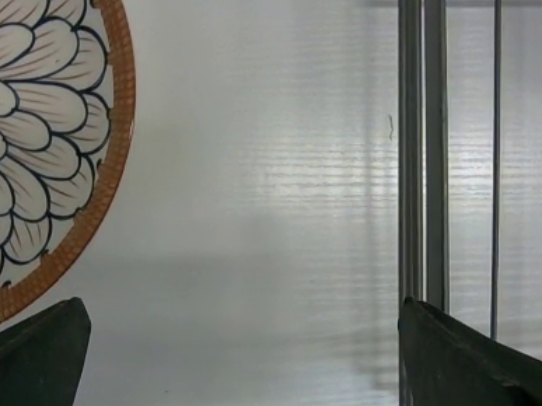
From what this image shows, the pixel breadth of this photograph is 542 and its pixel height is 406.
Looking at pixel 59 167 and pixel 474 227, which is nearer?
pixel 59 167

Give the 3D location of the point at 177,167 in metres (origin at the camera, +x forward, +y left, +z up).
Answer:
(0.242, 0.041, 0.015)

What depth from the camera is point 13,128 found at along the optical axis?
0.231 metres

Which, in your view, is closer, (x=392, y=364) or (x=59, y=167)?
(x=59, y=167)

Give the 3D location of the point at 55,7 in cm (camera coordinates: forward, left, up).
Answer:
(22.4, 8.7, 7.8)

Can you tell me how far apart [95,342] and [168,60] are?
0.422ft

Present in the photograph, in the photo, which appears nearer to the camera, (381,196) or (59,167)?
(59,167)

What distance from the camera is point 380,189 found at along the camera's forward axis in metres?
0.252

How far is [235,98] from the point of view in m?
0.243

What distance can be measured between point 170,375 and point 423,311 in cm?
15.6

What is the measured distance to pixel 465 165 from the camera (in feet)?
0.837

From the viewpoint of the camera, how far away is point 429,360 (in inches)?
4.61

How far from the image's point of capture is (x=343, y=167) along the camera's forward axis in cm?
25.0

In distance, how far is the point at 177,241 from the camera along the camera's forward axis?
0.244m

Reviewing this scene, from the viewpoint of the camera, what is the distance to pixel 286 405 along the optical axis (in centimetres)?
25.4

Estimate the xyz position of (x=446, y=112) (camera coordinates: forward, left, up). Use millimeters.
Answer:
(242, -76, 39)

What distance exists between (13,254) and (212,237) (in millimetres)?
83

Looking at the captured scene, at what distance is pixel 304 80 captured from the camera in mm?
246

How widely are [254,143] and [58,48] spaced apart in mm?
90

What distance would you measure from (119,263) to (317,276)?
0.089 meters

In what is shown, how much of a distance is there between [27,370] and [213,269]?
0.142 meters
